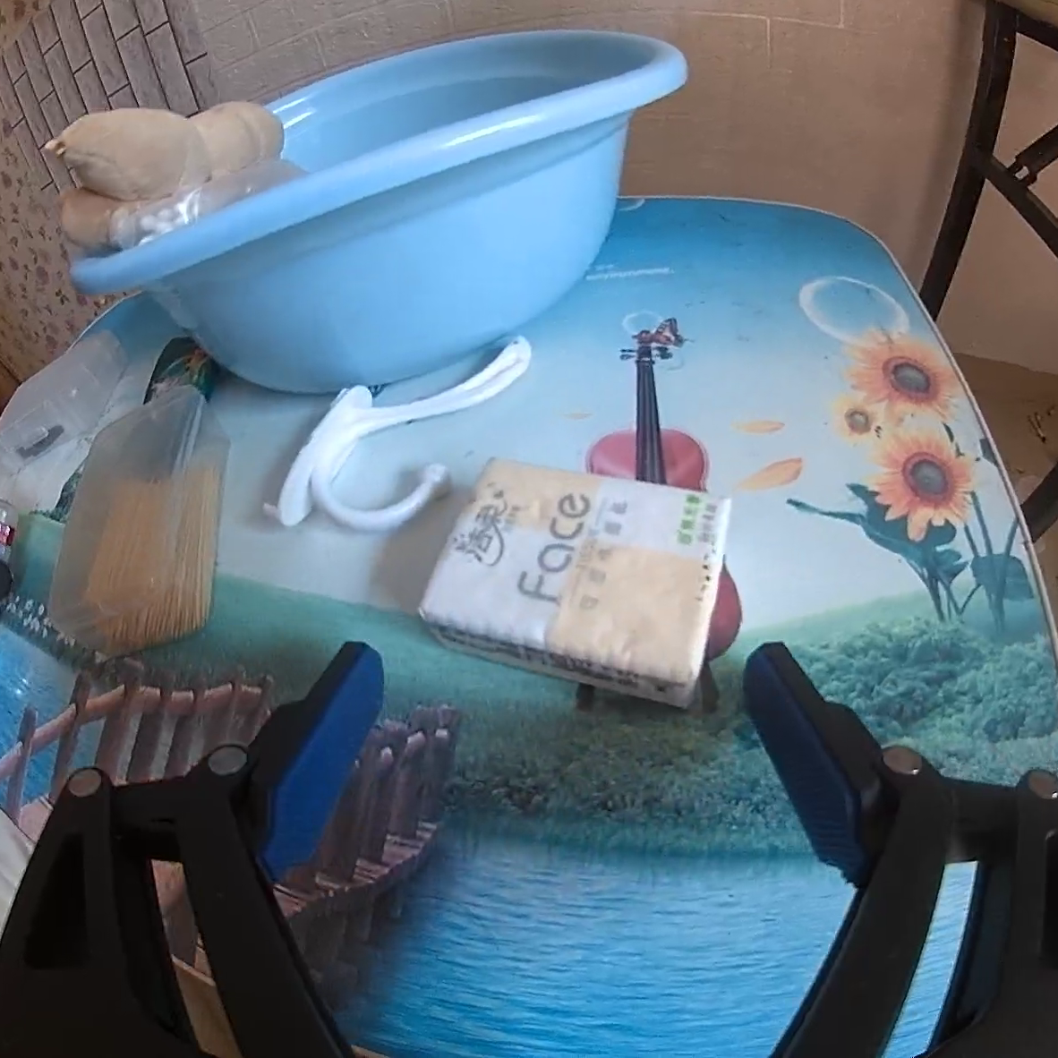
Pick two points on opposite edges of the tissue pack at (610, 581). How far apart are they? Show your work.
Real span: about 6.2 cm
Edge pixels: (445, 545), (714, 604)
Span in pixels = sqrt((714 - 445)^2 + (604 - 545)^2) = 275 px
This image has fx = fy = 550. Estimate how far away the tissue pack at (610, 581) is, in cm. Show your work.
Depth = focal length * real span / span in pixels = 550 * 6.2 / 275 = 12.4 cm
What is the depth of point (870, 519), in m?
0.139
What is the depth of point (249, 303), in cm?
13.3
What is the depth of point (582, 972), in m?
0.084
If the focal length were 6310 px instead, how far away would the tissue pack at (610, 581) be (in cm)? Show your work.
Depth = focal length * real span / span in pixels = 6310 * 6.2 / 275 = 142.3 cm
